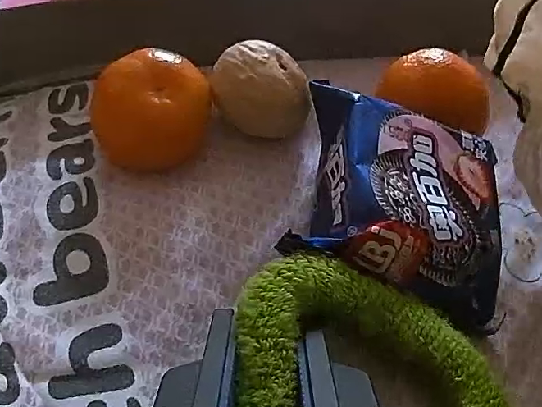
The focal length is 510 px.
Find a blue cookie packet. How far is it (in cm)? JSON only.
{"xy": [403, 190], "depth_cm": 12.5}
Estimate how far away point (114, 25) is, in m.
0.176
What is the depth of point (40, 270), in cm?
13.3
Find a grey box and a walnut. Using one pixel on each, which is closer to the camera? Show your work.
Grey box: pixel (198, 26), depth ≈ 18.5 cm
Walnut: pixel (261, 89), depth ≈ 15.3 cm
Compare the depths: 15.3 < 18.5
Closer: walnut
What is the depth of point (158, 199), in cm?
15.1
